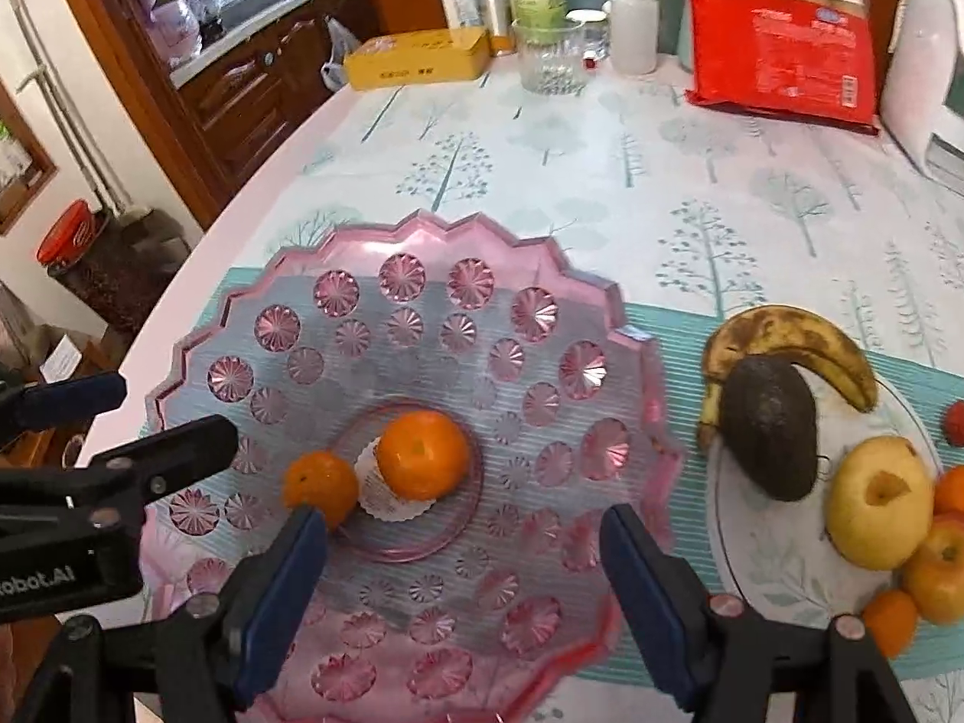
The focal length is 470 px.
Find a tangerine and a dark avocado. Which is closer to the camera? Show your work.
Tangerine: pixel (421, 448), depth ≈ 22.5 cm
Dark avocado: pixel (769, 421), depth ≈ 19.5 cm
Depths: 19.5 < 22.5
Closer: dark avocado
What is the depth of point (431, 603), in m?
0.21
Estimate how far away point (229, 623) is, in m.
0.07
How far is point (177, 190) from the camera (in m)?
1.05
